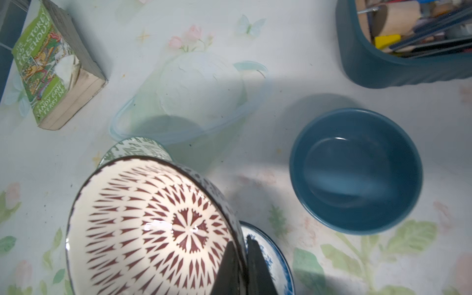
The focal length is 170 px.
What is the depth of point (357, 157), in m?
0.20
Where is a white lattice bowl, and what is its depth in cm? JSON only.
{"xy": [154, 224], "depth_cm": 13.4}
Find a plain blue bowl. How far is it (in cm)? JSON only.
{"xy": [356, 169], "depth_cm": 19.8}
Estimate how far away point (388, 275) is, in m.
0.18
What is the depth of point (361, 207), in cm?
18.1
